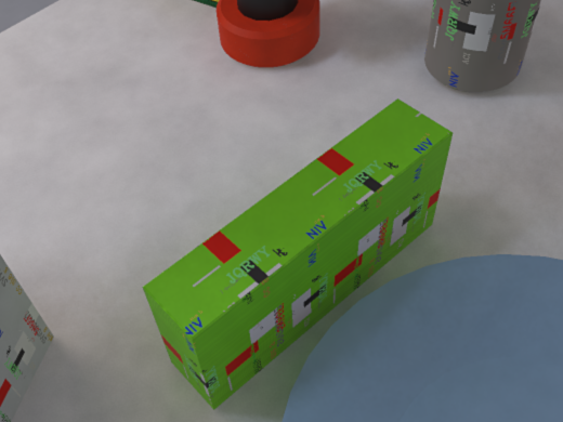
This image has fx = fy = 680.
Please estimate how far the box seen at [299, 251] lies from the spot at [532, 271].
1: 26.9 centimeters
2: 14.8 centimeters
2
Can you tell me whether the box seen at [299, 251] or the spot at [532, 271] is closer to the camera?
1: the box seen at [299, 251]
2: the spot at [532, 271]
1
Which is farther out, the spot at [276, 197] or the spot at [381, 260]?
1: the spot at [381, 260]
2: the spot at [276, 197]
1
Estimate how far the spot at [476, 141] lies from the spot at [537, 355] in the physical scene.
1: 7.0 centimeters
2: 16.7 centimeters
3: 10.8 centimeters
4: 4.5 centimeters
2
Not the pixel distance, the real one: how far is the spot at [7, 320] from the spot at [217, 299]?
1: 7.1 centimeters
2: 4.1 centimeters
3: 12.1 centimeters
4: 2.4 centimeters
3
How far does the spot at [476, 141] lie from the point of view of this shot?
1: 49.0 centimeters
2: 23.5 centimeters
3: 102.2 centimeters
1
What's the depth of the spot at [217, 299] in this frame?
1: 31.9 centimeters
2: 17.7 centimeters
1
